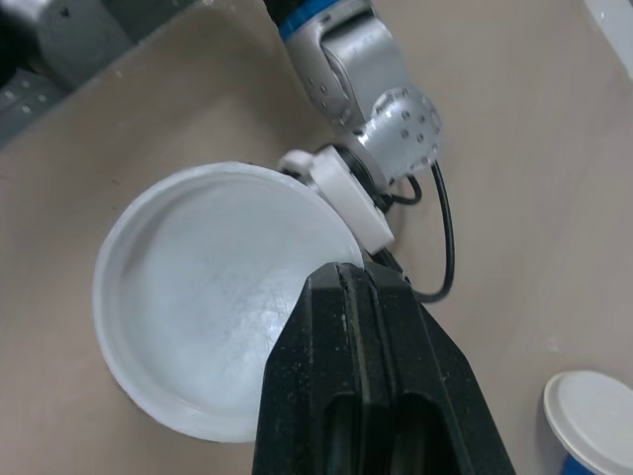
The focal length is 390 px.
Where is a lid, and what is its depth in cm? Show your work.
Position in the image: (205, 264)
Opposite edges: (138, 405), (281, 175)
Size in pixels = sqrt((281 - 138)^2 + (405 - 175)^2) = 271 px
Real size: about 6.6 cm
Distance from the camera = focal length * real size / size in pixels = 390 * 6.6 / 271 = 9.5 cm
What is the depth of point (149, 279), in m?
0.100
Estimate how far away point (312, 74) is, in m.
0.220
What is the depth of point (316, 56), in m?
0.212
